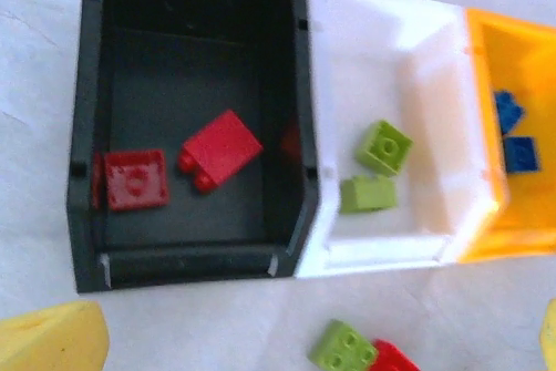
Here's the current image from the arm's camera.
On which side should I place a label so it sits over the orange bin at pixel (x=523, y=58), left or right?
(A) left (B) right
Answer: B
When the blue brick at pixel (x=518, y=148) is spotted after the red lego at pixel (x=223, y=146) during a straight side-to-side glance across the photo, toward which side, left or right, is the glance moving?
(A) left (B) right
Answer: B
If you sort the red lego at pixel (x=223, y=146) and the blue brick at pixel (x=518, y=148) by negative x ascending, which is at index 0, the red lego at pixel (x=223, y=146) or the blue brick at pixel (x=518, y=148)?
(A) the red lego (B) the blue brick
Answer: B
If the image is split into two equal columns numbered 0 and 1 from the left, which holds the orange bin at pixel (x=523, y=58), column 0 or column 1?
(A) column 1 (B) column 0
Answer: A
